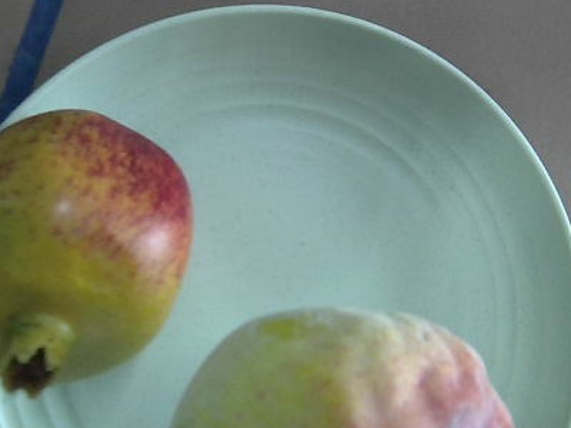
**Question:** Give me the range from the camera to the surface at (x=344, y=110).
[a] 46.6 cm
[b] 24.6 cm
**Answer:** b

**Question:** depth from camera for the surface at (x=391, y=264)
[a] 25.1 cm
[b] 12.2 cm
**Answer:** a

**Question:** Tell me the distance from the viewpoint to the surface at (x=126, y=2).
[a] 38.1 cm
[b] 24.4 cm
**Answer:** b

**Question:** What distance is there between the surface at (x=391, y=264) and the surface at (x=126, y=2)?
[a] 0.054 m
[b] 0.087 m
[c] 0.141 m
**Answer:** c

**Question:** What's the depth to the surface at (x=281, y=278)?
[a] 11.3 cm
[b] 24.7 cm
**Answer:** b

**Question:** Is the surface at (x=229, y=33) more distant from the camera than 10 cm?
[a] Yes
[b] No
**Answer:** a

